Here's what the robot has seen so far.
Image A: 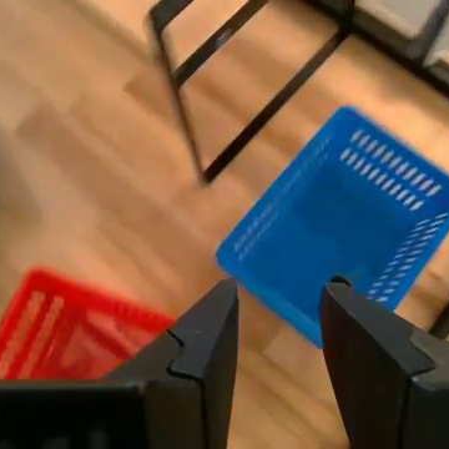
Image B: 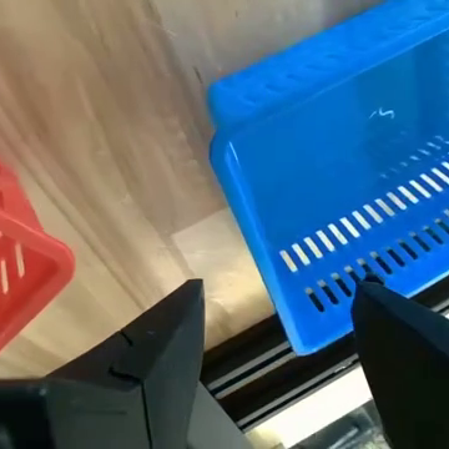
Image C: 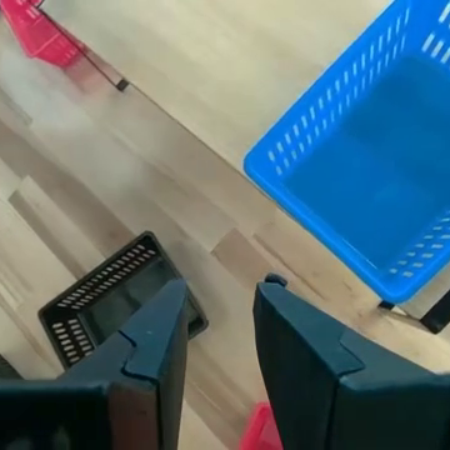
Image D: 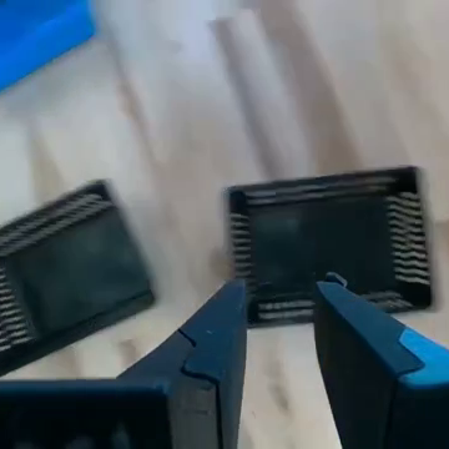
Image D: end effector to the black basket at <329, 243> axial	24.1 cm
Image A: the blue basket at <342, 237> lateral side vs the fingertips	right
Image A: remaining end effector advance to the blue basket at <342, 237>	21.4 cm
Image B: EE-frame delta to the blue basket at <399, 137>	right by 6.9 cm; up by 2.6 cm; forward by 11.2 cm
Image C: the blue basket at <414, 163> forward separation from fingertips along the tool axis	16.3 cm
